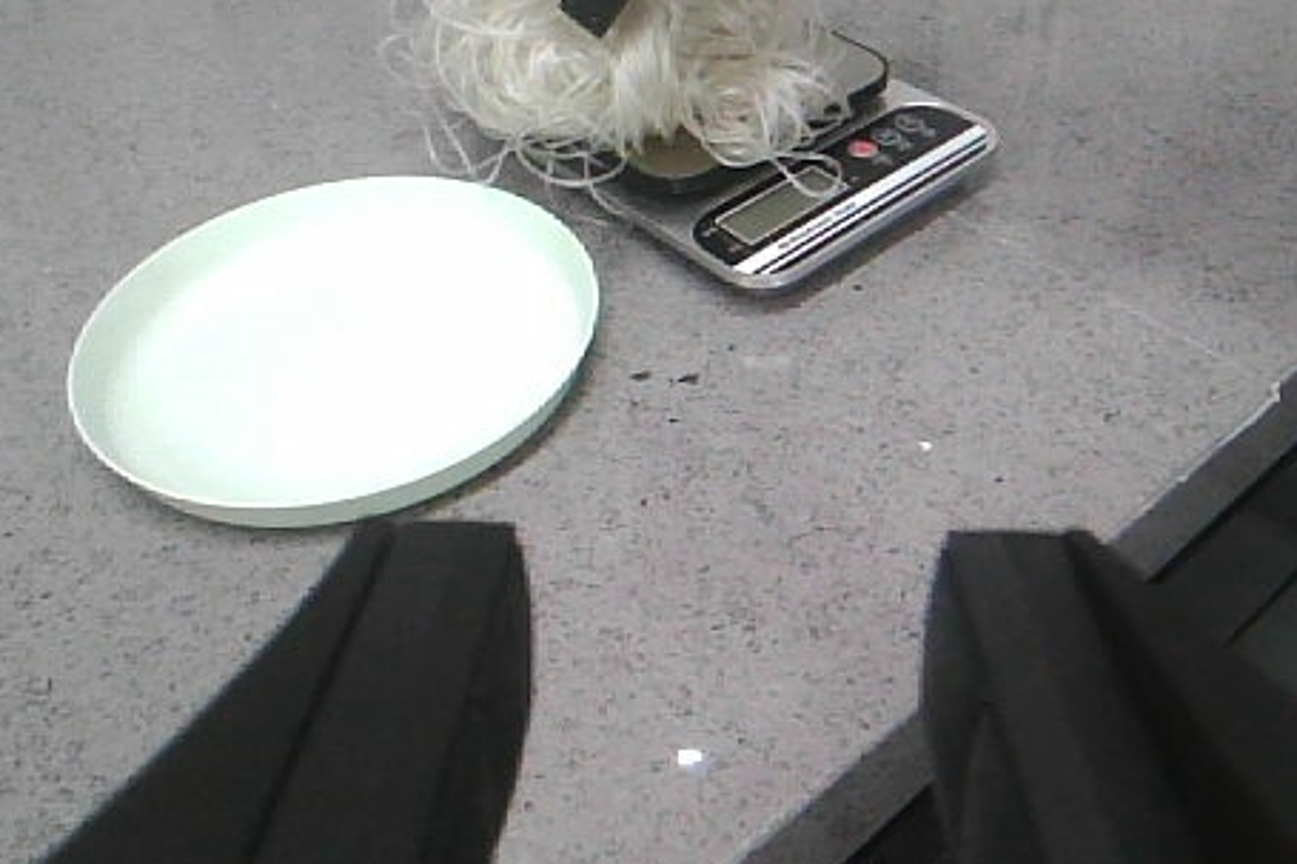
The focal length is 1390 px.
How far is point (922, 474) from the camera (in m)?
0.455
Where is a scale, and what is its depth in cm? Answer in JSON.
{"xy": [762, 226], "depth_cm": 53.1}
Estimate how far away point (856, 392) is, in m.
0.489
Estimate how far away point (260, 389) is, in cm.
49.6
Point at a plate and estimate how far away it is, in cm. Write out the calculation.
Location: (329, 355)
Edges: (75, 417), (595, 287)
Span in pixels = √((595 - 75)² + (417 - 287)²) = 536 px
Physical span ≈ 17.8 cm
Depth = focal length · physical span / span in pixels = 1390 · 17.8 / 536 = 46.2 cm
